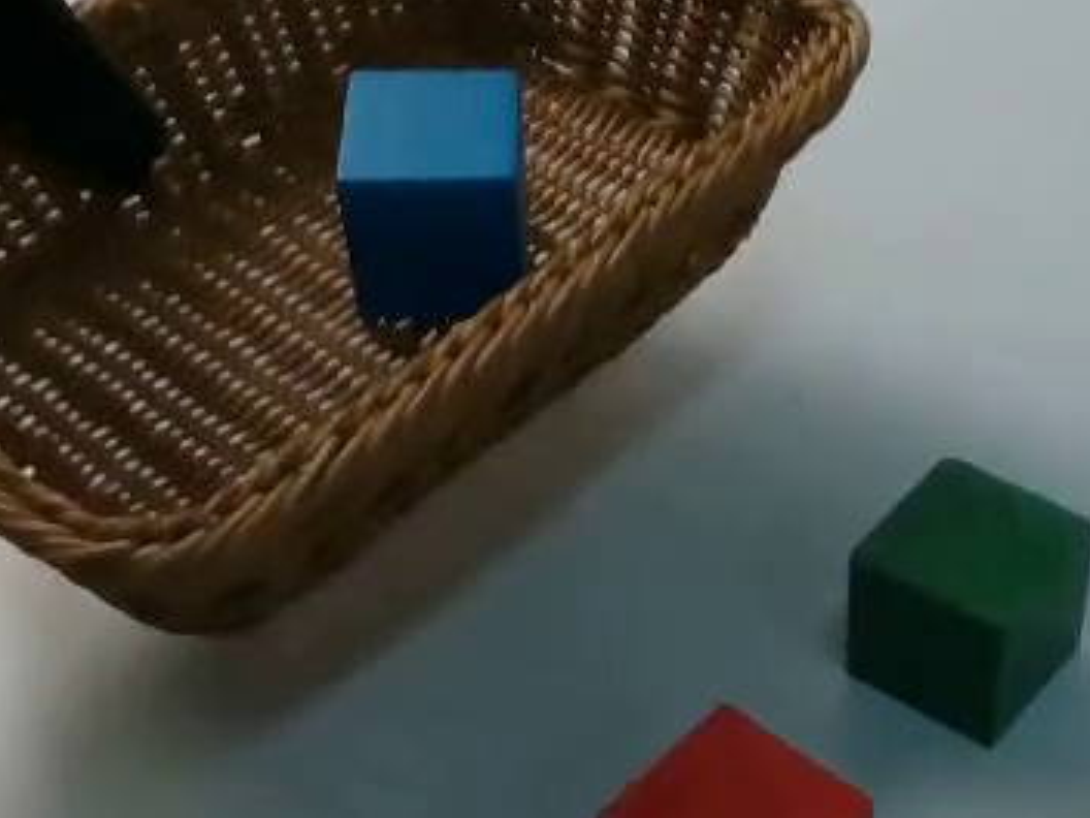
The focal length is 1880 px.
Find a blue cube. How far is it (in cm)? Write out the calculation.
Pixel: (431, 193)
Endpoints: (339, 199), (524, 199)
Span in pixels = 524 - 339 = 185 px
Actual span ≈ 5.1 cm
Depth = focal length · actual span / span in pixels = 1880 · 5.1 / 185 = 51.8 cm
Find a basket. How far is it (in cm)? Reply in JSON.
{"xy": [617, 305], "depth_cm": 51.0}
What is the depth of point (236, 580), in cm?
44.8
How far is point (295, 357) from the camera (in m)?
0.550
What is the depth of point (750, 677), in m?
0.547
